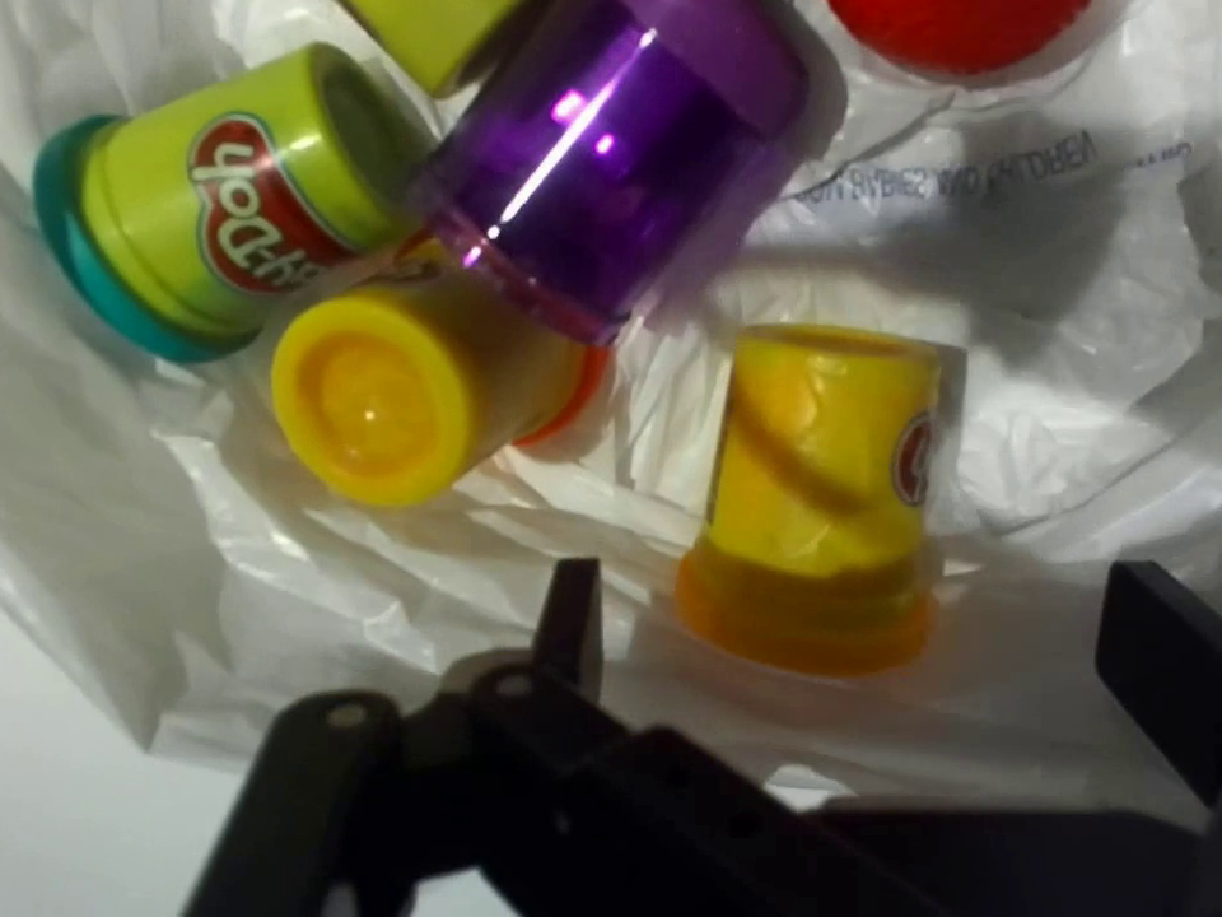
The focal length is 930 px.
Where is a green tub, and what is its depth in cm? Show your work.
Location: (203, 209)
Endpoints: (77, 289), (376, 85)
Size in pixels = √((376 - 77)² + (289 - 85)²) = 362 px
True size ≈ 6.4 cm
Depth = focal length · true size / size in pixels = 930 · 6.4 / 362 = 16.4 cm
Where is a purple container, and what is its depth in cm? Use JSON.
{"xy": [635, 167], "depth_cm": 14.3}
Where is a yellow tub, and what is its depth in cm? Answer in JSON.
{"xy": [820, 446], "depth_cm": 15.7}
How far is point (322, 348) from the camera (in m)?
0.154
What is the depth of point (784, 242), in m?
0.177
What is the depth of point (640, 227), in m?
0.150
